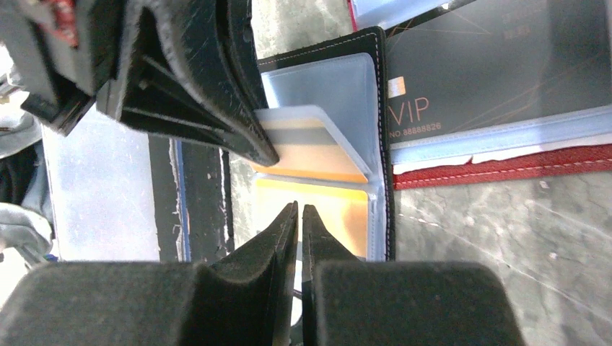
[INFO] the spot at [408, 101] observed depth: 0.15m.
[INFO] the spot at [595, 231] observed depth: 0.12m.
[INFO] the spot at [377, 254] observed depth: 0.17m.
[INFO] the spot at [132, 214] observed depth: 0.37m.
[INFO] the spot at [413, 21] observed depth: 0.14m.
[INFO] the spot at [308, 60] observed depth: 0.18m.
